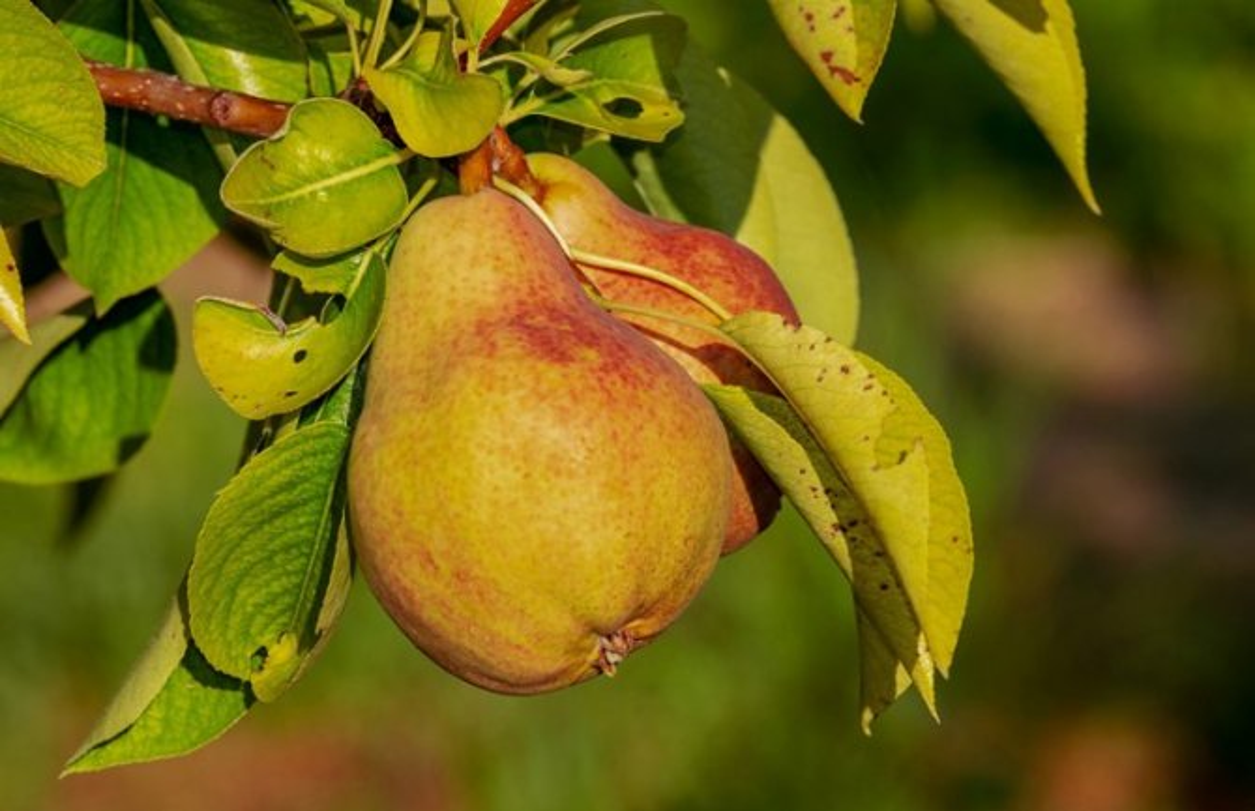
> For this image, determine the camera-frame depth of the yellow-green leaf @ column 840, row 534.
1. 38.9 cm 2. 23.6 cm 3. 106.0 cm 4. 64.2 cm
4.
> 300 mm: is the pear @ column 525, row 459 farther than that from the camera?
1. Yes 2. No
1.
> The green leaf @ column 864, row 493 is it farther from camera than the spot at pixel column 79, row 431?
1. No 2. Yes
1.
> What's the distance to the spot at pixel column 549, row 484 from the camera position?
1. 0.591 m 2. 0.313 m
1.
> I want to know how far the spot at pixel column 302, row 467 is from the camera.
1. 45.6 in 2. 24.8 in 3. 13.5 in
2.
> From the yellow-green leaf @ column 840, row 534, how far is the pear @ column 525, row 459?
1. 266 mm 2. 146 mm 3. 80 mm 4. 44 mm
3.
